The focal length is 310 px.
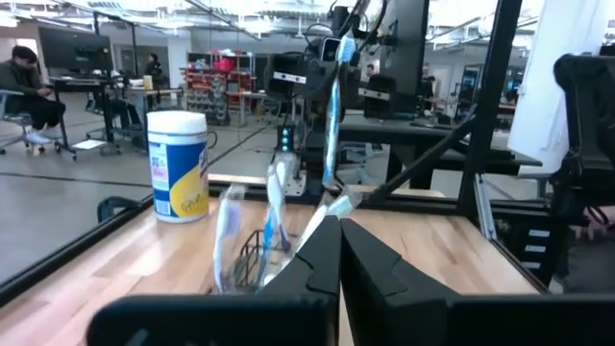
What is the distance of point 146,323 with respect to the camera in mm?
36

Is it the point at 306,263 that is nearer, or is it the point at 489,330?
the point at 489,330

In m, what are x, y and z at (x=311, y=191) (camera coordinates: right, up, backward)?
(0.004, -0.037, -0.727)

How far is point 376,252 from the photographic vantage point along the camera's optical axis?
78mm

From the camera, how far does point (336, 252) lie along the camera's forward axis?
78mm

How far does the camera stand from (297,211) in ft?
2.350

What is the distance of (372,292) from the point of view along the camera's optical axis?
0.067 metres

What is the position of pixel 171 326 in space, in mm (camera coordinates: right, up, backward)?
(-16, -17, -36)

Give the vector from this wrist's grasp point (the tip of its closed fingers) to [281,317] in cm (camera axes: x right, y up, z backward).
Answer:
(-1.3, 0.3, 7.4)

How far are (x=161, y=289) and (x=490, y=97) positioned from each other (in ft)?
2.455

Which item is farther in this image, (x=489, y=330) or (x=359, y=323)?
(x=359, y=323)

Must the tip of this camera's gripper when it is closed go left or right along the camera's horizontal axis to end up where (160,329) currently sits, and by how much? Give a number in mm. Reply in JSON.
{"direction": "left", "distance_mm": 27}

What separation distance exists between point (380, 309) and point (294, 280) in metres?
0.018

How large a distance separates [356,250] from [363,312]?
0.049 feet

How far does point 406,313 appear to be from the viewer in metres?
0.051

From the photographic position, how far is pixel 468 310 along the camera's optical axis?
0.036 metres

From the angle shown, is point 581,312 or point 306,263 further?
point 306,263

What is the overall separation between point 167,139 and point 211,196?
0.814ft

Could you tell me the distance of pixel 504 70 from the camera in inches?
26.06

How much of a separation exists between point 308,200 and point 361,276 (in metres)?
0.659

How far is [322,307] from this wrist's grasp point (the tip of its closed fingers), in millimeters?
75

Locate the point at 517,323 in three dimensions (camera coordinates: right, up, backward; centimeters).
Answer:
(2.4, -1.7, -3.6)

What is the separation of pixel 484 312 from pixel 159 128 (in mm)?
641

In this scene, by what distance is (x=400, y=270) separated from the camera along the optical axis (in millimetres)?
68
